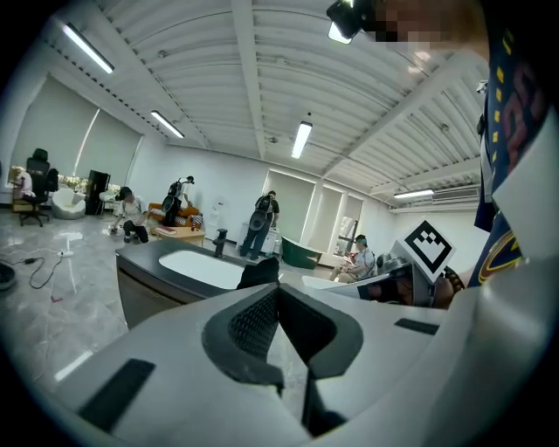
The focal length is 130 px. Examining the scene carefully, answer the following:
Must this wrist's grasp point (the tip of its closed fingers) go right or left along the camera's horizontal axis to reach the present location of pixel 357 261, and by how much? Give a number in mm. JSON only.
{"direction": "right", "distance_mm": 1470}

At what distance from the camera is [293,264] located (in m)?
3.434

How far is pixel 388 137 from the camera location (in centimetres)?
160.8

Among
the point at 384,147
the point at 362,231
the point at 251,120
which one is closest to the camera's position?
the point at 384,147

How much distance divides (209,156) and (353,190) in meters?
4.973

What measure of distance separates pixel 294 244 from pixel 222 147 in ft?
11.970

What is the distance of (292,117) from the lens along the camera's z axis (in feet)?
6.549

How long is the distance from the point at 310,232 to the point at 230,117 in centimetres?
374.6

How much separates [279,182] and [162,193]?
3.991 meters

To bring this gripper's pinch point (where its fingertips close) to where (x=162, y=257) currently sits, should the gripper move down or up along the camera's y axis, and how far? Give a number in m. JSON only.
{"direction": "down", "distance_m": 0.135}

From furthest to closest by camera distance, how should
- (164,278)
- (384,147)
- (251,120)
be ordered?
(251,120) → (384,147) → (164,278)

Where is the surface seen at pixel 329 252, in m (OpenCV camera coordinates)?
(1.743, 1.060, 4.135)

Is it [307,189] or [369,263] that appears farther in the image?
[307,189]

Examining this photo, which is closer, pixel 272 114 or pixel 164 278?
pixel 164 278

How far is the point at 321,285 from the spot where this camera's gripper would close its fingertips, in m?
1.357

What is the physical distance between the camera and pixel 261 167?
12.954 ft

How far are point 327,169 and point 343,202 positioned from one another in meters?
1.329

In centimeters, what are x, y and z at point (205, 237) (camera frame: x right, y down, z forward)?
(-206.7, 46.9, 353.4)

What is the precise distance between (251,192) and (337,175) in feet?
9.027

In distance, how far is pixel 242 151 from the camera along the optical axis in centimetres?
368.3

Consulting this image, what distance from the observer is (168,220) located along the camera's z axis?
2.909 metres

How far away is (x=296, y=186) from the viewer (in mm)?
4092

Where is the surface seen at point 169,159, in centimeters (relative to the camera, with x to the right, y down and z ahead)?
(-376.5, -216.9, 362.7)

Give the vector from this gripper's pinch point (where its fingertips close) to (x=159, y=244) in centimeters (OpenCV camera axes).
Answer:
(-73.6, 9.6, 54.0)

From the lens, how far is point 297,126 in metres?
2.207

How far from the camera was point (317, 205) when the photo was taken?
13.425ft

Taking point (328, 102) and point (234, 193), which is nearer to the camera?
point (328, 102)
